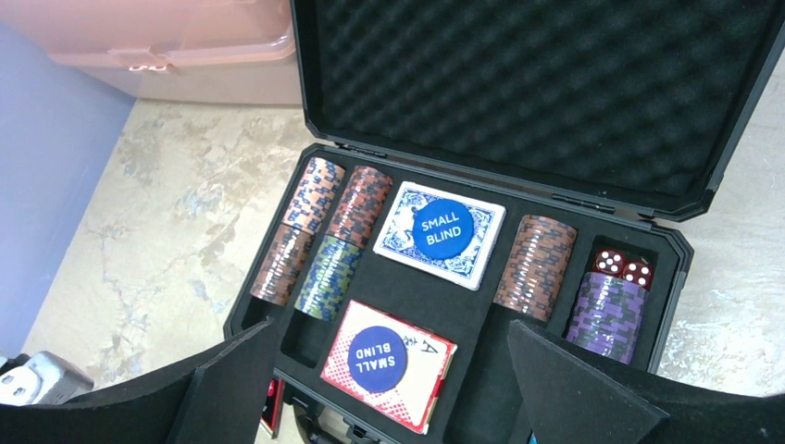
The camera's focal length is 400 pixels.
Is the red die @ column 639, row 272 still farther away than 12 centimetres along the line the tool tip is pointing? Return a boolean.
false
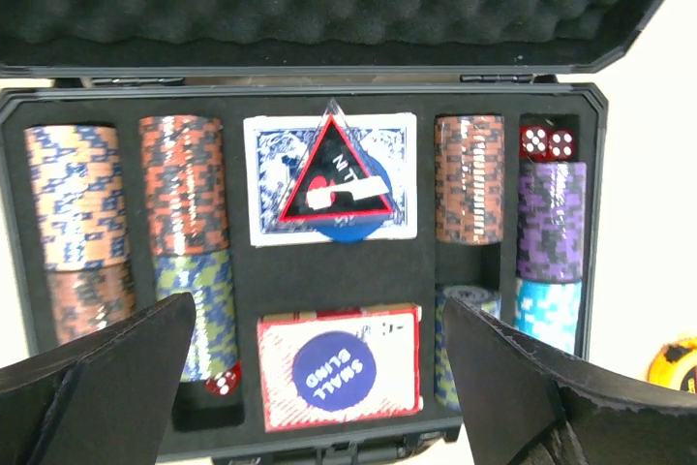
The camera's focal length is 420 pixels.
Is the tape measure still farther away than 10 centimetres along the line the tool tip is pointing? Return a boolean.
false
